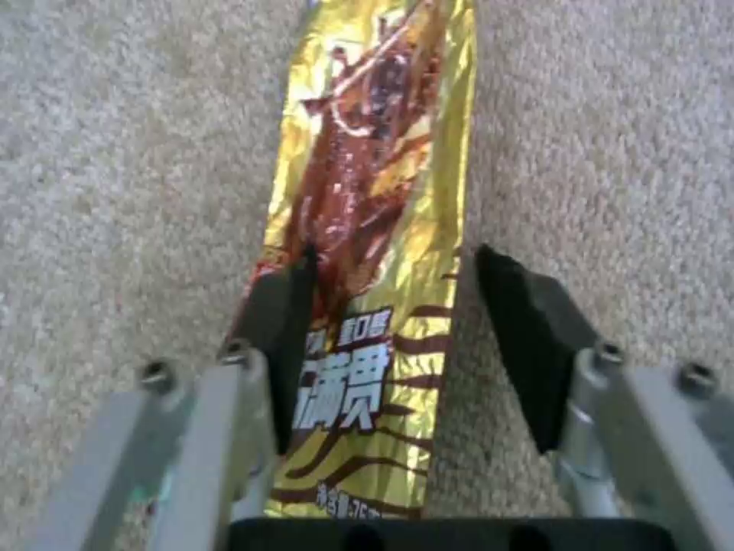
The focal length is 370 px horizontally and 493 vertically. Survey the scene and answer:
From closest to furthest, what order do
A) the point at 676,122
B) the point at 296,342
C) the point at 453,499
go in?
the point at 296,342 < the point at 453,499 < the point at 676,122

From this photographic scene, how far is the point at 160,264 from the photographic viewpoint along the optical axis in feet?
0.41

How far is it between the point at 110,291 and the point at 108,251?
0.42 inches

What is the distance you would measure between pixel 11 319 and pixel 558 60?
0.679 ft

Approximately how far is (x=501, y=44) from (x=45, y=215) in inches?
6.84

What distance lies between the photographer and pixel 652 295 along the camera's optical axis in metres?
0.13

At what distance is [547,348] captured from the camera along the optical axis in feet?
0.28

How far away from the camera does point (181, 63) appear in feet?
0.46

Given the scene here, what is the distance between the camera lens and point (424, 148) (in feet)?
0.38

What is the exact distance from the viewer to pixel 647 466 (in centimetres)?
6.2

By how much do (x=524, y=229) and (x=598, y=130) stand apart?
4.3cm

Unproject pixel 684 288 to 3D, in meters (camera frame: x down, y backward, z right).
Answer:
(0.003, -0.129, 0.111)

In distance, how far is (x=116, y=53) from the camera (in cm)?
14.1

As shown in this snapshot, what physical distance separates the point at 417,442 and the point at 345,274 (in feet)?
0.14

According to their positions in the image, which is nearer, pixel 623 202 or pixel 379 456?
pixel 379 456

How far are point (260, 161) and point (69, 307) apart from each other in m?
0.07

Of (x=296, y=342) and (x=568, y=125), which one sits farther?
(x=568, y=125)

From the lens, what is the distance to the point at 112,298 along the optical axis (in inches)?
4.87

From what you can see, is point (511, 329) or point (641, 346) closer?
point (511, 329)

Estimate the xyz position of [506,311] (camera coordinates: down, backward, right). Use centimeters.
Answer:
(0.7, -10.6, 4.0)

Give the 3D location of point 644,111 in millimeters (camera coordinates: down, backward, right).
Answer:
(-48, -141, 106)

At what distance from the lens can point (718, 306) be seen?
128 millimetres

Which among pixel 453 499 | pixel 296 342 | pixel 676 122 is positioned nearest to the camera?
pixel 296 342
